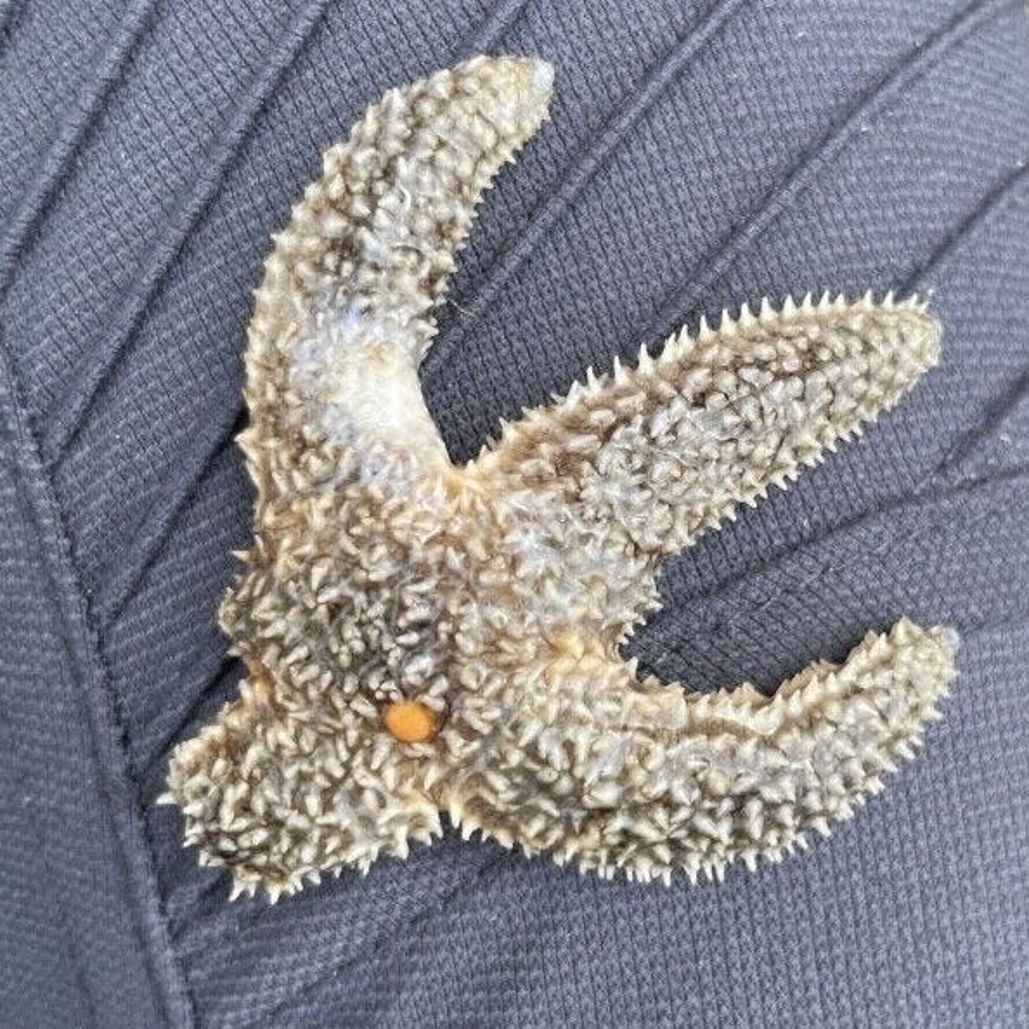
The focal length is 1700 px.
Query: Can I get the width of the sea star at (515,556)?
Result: approximately 7.8 centimetres
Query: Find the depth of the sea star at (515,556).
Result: approximately 16.5 centimetres
